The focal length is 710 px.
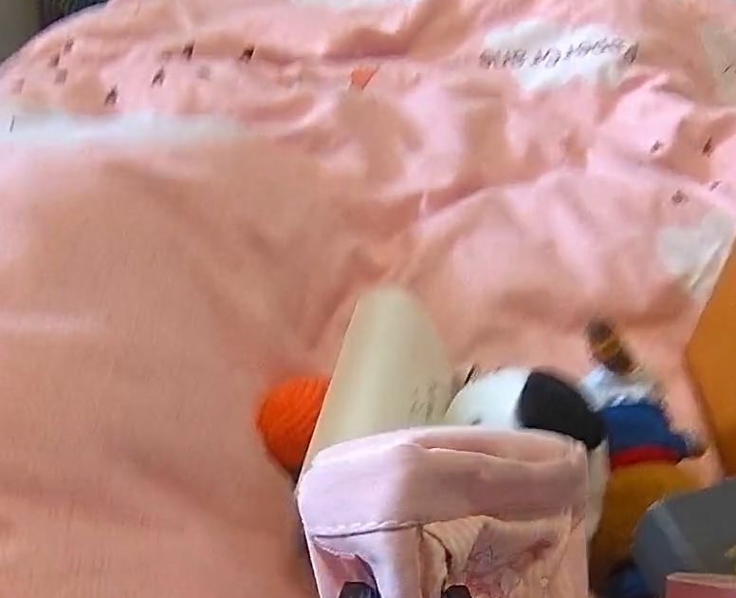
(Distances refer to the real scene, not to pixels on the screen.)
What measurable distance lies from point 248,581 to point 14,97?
1.381 feet

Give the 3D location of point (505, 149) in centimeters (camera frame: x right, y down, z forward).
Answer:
(10.9, -12.4, 56.3)

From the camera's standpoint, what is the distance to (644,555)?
258mm

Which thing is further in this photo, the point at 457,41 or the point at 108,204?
the point at 457,41

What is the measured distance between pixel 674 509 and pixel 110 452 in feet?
0.70

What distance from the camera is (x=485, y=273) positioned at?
422mm

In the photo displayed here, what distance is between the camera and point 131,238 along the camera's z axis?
28.4 centimetres

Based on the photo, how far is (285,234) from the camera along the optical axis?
0.38 meters

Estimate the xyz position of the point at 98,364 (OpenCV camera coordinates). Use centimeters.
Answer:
(-9.0, 1.9, 22.3)

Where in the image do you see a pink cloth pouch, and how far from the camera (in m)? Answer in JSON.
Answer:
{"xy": [458, 521], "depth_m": 0.148}

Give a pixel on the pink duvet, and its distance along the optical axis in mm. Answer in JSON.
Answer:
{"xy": [79, 331], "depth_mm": 226}

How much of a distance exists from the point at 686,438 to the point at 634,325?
0.12 m

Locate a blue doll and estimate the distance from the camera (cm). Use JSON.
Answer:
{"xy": [638, 436], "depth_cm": 31.9}

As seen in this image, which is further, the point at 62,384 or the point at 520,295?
the point at 520,295

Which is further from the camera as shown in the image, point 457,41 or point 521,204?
point 457,41

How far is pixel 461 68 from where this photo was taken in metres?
0.71

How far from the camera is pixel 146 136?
37.5 centimetres

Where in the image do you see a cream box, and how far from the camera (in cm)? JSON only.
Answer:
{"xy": [382, 379], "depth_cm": 30.4}

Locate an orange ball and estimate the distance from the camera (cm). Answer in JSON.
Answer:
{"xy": [292, 417], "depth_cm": 29.7}

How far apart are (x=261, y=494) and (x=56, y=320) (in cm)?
10.1

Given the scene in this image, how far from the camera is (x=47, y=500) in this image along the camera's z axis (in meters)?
0.18

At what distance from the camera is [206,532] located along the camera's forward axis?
8.66 inches
